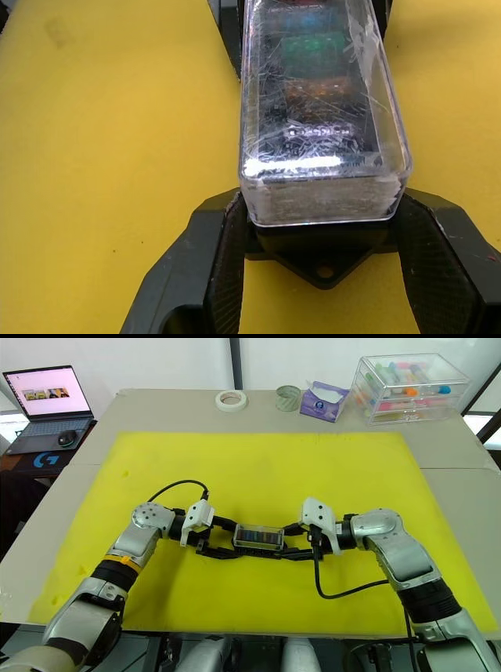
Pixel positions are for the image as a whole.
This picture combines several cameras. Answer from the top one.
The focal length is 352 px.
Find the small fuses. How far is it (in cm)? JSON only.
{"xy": [309, 45], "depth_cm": 10.3}
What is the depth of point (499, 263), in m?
0.062
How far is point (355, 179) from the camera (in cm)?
7.8
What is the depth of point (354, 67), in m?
0.097
